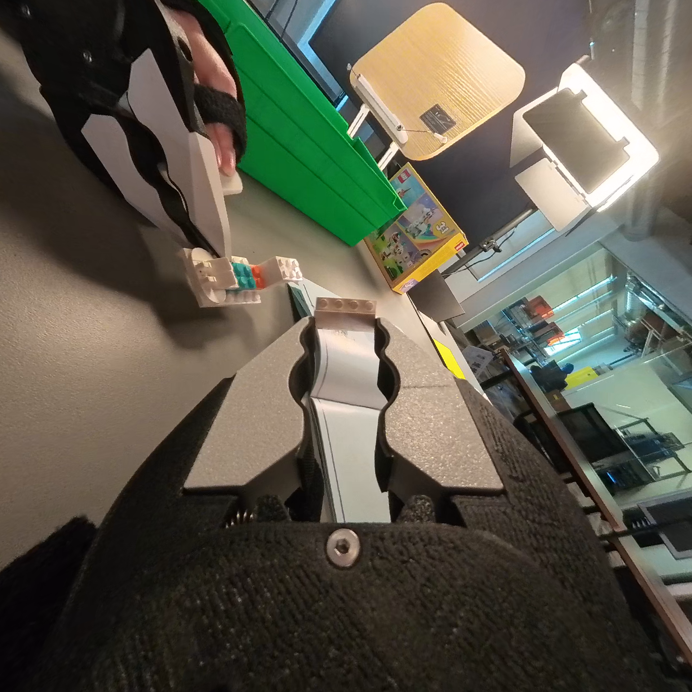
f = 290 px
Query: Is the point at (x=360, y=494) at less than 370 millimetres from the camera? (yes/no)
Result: Yes.
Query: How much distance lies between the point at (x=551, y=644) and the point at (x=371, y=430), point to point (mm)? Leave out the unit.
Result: 193
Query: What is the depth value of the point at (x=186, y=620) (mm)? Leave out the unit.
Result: 42
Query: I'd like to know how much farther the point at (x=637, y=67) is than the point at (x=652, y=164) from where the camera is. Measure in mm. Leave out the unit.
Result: 1868
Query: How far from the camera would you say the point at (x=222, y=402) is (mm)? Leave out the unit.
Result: 86
